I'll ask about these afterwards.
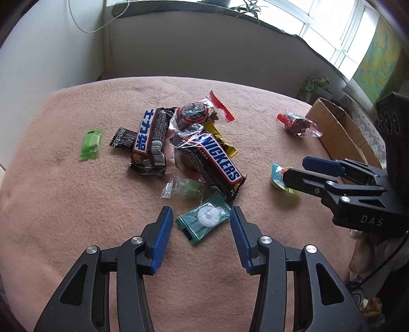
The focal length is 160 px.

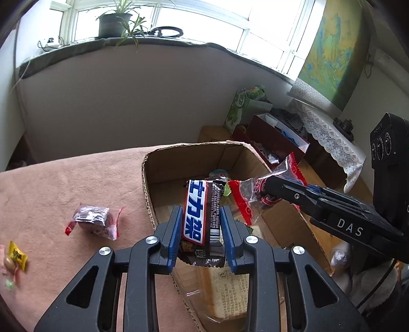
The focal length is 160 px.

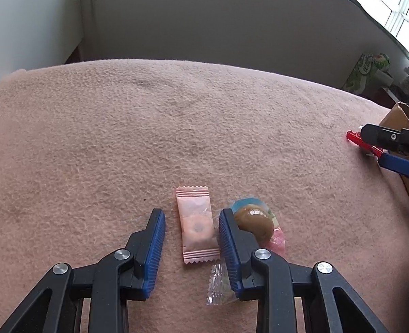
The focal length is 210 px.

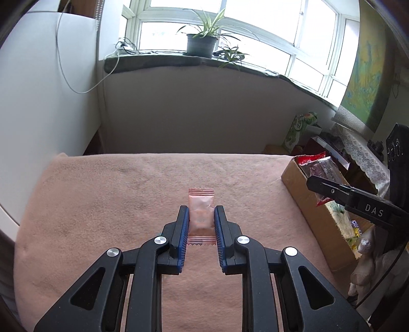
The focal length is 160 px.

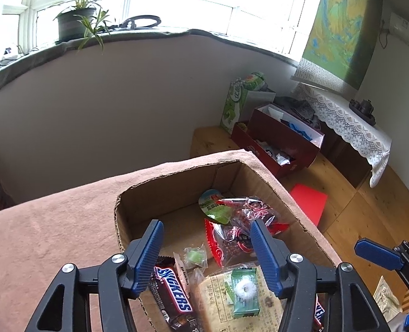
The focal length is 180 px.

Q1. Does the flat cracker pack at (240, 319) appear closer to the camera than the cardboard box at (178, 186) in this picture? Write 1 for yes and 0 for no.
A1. 1

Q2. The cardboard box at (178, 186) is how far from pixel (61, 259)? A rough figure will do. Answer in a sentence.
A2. The segment joining pixel (61, 259) and the cardboard box at (178, 186) has a length of 18 centimetres.

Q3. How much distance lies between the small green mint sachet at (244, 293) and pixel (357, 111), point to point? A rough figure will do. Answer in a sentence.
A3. distance from the small green mint sachet at (244, 293) to pixel (357, 111) is roughly 126 centimetres

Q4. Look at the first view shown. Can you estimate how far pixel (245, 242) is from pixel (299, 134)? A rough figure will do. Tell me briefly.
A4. The estimated distance from pixel (245, 242) to pixel (299, 134) is 23 centimetres.

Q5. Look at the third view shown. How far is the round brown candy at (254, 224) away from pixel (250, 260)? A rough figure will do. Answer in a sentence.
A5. The round brown candy at (254, 224) and pixel (250, 260) sit about 4 centimetres from each other.

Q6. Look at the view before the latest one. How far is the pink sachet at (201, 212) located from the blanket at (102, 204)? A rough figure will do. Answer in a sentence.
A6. A straight line from the pink sachet at (201, 212) to the blanket at (102, 204) would be 19 centimetres long.

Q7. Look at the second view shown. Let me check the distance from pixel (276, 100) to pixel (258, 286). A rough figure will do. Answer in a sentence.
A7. A string stretched from pixel (276, 100) to pixel (258, 286) would measure 112 centimetres.

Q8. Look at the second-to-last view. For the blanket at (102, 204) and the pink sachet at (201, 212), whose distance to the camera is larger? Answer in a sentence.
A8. Of the blanket at (102, 204) and the pink sachet at (201, 212), the camera is farther from the blanket.

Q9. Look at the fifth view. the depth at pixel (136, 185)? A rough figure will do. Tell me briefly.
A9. The scene depth at pixel (136, 185) is 17 centimetres.

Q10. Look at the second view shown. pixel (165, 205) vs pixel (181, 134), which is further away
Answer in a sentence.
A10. When pixel (165, 205) and pixel (181, 134) are compared by camera distance, the farther is pixel (181, 134).

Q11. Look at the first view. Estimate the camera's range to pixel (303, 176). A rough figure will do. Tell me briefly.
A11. Looking through the camera, pixel (303, 176) is about 12 centimetres away.

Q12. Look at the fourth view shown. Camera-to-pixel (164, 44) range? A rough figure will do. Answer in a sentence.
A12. The estimated depth of pixel (164, 44) from the camera is 101 centimetres.

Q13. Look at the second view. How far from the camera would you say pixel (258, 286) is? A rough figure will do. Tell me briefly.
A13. The distance from the camera to pixel (258, 286) is 5 centimetres.

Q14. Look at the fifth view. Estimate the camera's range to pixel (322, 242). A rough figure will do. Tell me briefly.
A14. Along the camera's viewing axis, pixel (322, 242) is 22 centimetres out.

